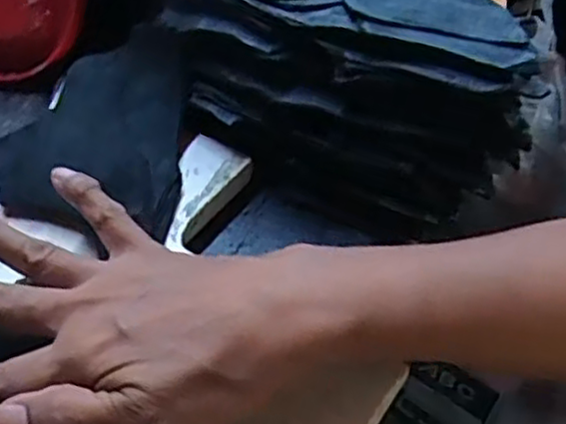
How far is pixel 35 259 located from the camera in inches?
11.87

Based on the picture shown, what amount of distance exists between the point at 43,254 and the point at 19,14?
21.9 centimetres

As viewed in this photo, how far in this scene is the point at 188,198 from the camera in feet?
1.277

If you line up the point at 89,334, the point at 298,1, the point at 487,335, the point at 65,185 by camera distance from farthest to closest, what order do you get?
the point at 298,1
the point at 65,185
the point at 487,335
the point at 89,334

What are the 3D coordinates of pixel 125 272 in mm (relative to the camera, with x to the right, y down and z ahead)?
(-66, 25, 296)

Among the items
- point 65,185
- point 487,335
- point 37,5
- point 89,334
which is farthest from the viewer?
point 37,5

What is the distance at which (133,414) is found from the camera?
0.253 m

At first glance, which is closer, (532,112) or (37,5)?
(37,5)

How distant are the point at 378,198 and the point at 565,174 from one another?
1037mm

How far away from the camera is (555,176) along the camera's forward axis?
1.297m

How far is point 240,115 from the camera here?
1.308 ft

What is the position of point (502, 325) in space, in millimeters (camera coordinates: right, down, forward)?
(90, 47, 295)

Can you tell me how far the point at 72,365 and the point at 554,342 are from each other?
0.198 m

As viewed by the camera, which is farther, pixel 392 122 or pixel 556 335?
pixel 392 122

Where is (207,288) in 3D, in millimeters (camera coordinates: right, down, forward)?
(-30, 30, 278)

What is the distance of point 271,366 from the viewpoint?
0.266 meters

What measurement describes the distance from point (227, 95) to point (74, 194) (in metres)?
0.110

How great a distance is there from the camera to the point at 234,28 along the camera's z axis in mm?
381

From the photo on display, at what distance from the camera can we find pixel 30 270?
0.990 ft

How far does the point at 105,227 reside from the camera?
0.322 m

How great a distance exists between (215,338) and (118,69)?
22.2 centimetres

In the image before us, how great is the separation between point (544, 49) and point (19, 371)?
1182 millimetres

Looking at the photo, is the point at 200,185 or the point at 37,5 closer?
the point at 200,185
